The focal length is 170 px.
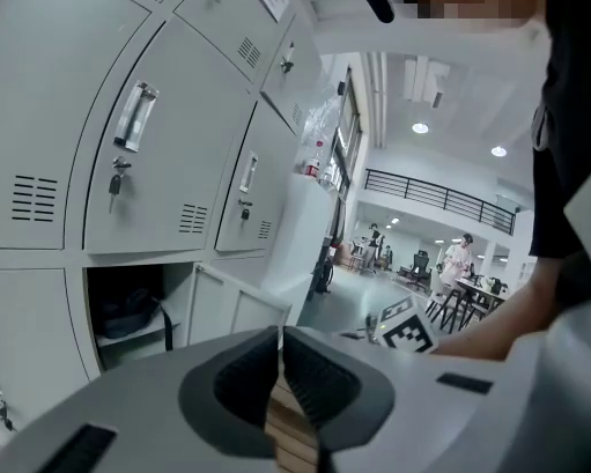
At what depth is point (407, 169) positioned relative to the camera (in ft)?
17.770

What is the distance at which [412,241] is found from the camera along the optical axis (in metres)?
4.832

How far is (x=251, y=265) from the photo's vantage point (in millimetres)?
613

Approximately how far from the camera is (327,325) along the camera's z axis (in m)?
1.690

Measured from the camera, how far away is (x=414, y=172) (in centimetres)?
533.8

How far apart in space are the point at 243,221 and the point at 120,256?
324 millimetres

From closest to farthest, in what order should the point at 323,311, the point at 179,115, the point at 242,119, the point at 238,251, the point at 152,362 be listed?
the point at 152,362
the point at 179,115
the point at 242,119
the point at 238,251
the point at 323,311

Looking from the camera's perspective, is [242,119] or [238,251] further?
[238,251]

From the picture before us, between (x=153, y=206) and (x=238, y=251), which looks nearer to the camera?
(x=153, y=206)

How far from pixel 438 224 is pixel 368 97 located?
4.355 meters

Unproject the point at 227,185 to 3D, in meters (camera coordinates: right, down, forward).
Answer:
(-0.171, -0.131, 0.411)

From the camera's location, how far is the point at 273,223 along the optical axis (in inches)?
26.28

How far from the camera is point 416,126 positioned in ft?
15.970

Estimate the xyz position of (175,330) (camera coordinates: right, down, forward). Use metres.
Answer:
(-0.372, 0.297, 0.431)

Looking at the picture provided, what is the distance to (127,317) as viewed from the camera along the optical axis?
278 mm

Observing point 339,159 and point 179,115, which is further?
point 339,159

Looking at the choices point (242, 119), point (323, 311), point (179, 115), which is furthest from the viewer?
point (323, 311)

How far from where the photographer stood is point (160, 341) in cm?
46.3

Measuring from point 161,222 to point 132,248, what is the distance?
2.81 inches

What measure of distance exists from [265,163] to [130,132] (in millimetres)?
379

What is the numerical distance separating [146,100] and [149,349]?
0.737m

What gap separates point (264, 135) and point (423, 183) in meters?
6.595

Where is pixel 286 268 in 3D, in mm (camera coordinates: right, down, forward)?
(-40, 144, 762)
